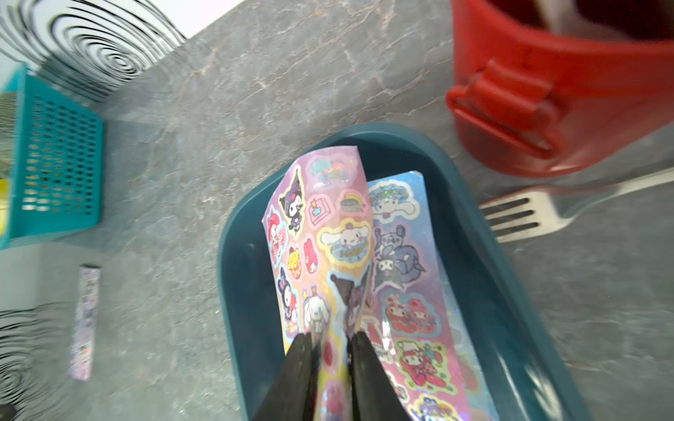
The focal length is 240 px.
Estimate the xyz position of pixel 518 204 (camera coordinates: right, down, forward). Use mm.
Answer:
(114, -3, 143)

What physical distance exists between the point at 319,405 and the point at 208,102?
0.333 m

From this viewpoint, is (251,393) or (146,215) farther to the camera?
(146,215)

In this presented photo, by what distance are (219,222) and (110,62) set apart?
387mm

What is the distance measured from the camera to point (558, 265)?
0.134m

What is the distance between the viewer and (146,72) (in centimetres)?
39.1

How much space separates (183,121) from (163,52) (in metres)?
0.163

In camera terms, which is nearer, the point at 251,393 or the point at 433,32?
the point at 251,393

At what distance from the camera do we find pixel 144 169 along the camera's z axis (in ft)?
1.196

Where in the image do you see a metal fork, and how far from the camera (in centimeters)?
[529, 214], 14.0 centimeters

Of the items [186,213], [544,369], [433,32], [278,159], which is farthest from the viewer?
[186,213]

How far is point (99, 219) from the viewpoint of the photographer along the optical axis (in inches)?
16.56

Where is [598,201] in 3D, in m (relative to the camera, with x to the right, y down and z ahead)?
(0.146, -0.004, 0.128)

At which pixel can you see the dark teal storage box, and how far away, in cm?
[238, 291], 17.2 cm

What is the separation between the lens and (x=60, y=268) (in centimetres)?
49.3

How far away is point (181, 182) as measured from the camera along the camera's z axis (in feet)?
1.037

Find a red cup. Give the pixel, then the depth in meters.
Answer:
[566, 91], 0.063 meters

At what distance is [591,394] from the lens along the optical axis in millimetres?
124

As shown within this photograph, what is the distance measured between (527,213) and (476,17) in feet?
0.394

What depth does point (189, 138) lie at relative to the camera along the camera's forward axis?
31.6 centimetres
